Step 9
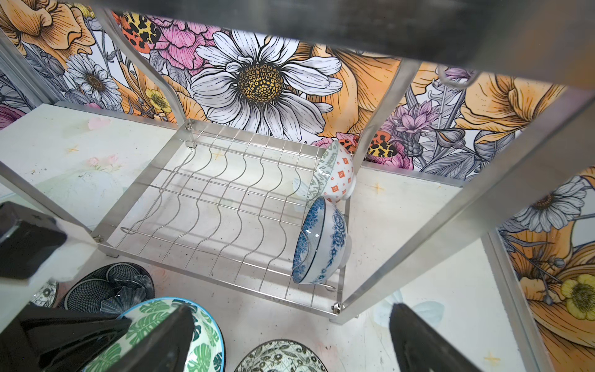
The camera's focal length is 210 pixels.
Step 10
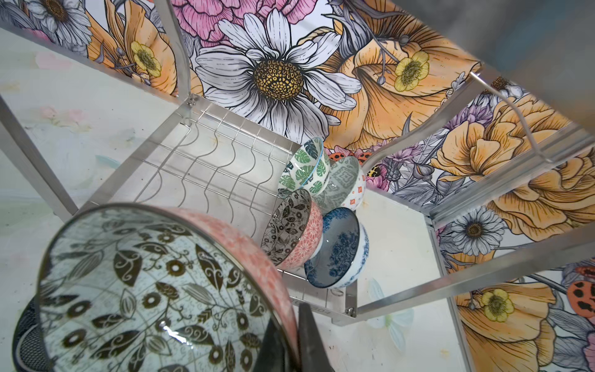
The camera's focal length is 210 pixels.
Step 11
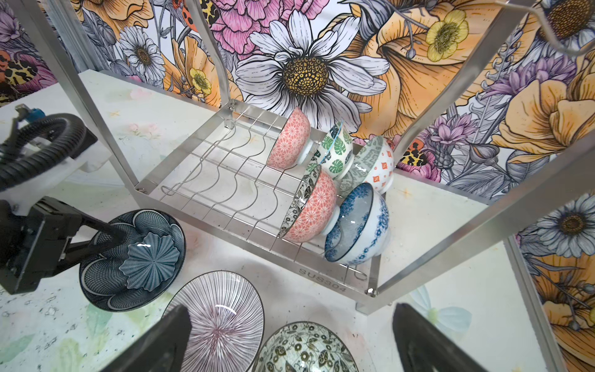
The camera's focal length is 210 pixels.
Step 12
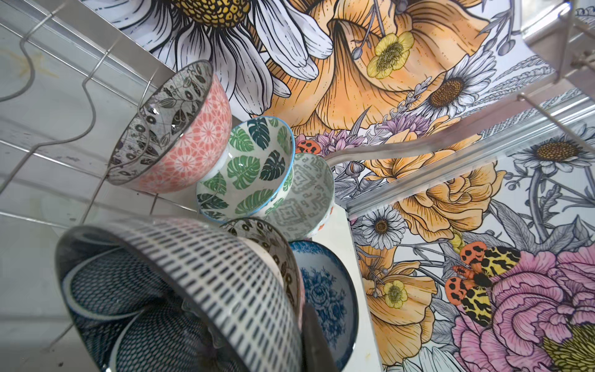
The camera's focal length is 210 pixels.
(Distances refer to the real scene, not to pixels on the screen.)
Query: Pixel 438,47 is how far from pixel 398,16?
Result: 3.3 inches
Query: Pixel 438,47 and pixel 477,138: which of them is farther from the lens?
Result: pixel 477,138
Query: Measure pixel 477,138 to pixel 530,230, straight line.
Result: 7.9 inches
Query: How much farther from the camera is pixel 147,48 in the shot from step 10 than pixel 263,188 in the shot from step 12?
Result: 7.2 inches
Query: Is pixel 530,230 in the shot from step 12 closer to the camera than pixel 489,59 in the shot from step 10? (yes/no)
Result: no
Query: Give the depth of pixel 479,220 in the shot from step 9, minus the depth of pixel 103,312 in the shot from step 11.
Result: -6.9 inches
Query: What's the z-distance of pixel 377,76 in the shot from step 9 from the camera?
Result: 15.3 inches
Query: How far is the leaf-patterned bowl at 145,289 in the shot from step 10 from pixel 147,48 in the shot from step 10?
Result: 20.1 inches
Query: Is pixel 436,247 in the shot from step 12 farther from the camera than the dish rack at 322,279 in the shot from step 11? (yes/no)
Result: yes
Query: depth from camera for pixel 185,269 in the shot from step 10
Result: 4.8 inches
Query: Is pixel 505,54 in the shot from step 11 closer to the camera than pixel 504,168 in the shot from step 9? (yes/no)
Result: no
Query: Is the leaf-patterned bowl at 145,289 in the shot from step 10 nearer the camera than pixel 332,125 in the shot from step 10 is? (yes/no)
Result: yes
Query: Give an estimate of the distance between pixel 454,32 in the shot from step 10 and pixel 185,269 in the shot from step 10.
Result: 6.1 inches
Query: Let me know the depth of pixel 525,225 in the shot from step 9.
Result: 16.7 inches
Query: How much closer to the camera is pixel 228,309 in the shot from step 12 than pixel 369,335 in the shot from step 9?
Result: 10.0 inches
